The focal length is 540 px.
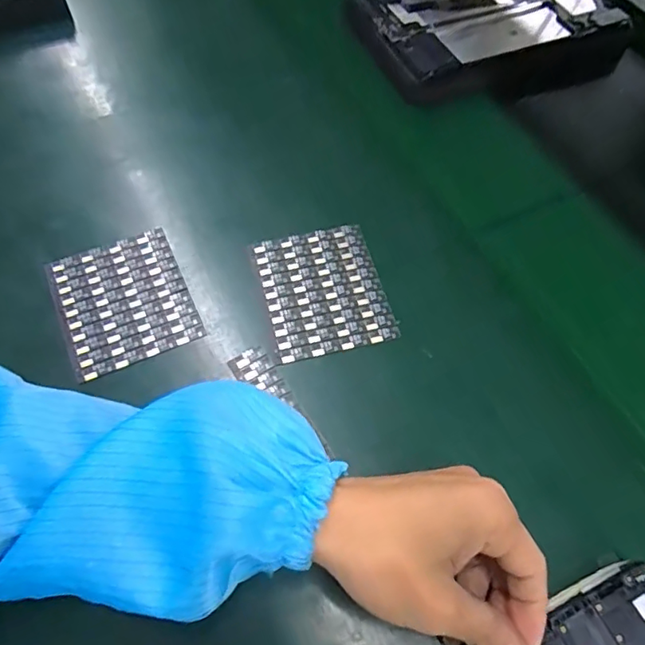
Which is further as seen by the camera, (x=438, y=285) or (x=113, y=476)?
(x=438, y=285)

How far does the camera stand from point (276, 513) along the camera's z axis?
220 millimetres

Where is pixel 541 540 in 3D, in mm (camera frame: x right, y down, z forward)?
(120, 120, 293)

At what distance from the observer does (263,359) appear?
1.139 ft

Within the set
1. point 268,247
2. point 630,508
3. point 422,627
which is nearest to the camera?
point 422,627

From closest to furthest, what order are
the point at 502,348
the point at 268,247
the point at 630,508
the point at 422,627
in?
the point at 422,627, the point at 630,508, the point at 502,348, the point at 268,247

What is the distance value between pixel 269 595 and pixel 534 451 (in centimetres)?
17.2

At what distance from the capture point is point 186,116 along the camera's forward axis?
17.89 inches

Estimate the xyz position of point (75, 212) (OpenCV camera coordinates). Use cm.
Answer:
(-18.0, -8.0, 40.0)

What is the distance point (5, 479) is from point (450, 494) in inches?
7.53

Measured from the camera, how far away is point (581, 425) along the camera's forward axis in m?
0.330

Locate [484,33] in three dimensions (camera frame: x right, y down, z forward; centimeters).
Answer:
(14.7, -26.2, 49.8)

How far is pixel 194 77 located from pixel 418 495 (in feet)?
1.297

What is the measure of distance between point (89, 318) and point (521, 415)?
283 millimetres

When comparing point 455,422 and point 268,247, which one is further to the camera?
point 268,247

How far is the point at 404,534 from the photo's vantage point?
0.225 metres

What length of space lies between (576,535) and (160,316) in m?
0.284

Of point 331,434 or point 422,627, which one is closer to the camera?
point 422,627

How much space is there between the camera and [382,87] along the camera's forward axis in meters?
0.469

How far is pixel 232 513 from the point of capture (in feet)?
0.689

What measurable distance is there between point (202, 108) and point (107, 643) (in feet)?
1.262

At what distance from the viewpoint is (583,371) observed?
0.350 metres

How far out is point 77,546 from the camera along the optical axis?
22.6cm
